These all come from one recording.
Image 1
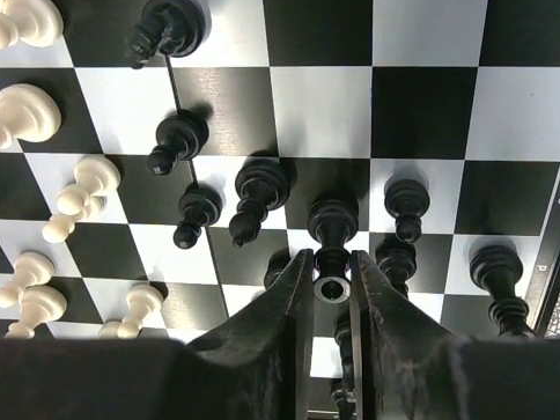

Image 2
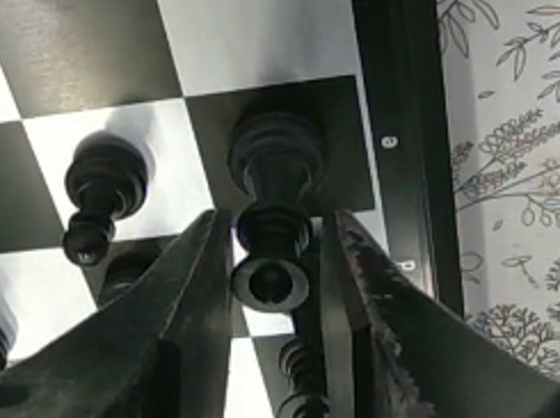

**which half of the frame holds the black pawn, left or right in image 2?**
Left

